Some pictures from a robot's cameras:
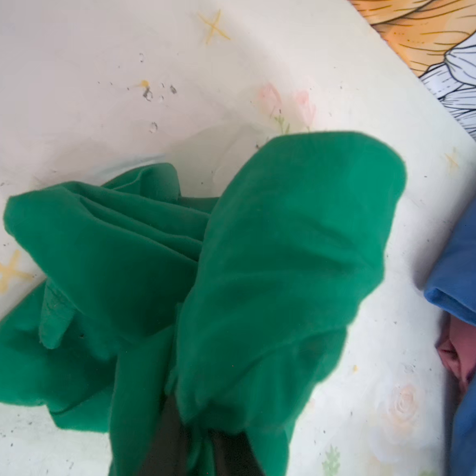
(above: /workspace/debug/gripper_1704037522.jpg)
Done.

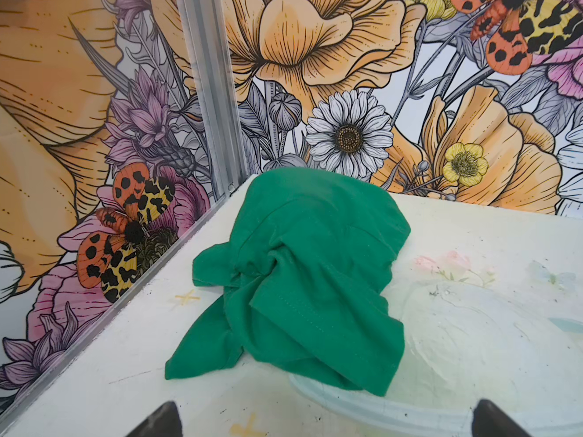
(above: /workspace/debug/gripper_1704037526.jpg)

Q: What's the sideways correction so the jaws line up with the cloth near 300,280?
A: left by 2 cm
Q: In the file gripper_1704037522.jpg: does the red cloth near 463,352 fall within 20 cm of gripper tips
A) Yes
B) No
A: B
